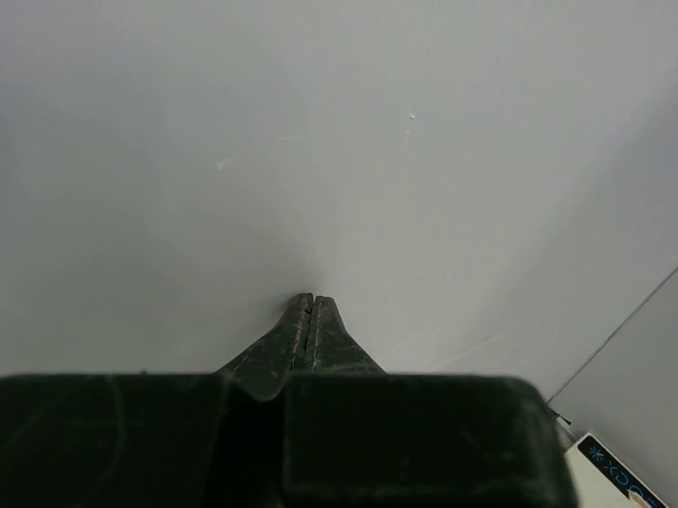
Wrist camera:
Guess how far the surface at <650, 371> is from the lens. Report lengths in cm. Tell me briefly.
It's 49.7 cm away.

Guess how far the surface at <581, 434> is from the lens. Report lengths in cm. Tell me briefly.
It's 60.5 cm away.

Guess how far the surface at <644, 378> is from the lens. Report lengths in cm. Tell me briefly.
It's 50.7 cm away.

